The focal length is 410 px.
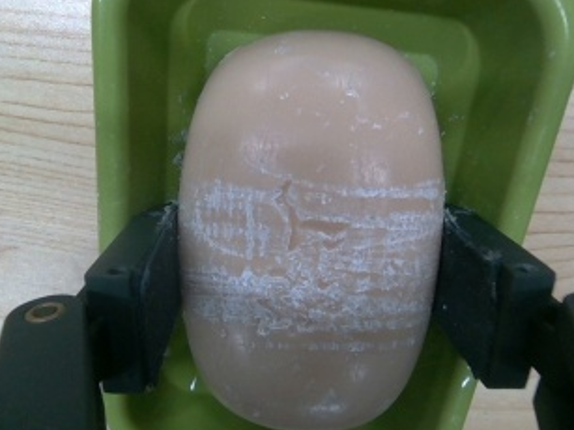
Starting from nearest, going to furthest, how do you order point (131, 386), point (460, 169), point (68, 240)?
point (131, 386), point (460, 169), point (68, 240)

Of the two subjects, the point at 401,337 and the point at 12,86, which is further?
the point at 12,86

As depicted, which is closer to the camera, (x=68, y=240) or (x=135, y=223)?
(x=135, y=223)

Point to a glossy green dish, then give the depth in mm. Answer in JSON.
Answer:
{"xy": [535, 107], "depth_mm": 80}

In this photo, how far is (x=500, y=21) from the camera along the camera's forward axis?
0.087m

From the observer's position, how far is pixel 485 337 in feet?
0.241

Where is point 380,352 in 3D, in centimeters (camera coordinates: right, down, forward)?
(1.8, 2.7, 8.0)

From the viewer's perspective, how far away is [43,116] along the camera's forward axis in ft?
0.371

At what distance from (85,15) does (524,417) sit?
7.57 inches

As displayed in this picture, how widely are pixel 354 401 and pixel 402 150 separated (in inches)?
1.95

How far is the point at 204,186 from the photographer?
0.075 m

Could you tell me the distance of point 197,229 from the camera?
3.07 inches

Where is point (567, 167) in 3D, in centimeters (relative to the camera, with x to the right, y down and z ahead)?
(8.2, -1.4, 12.0)

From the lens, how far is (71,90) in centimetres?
11.1

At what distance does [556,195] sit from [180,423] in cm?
12.8

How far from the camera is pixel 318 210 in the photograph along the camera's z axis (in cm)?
7.2

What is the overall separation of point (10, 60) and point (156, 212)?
69 millimetres

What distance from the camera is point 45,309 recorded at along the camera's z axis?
6.6cm
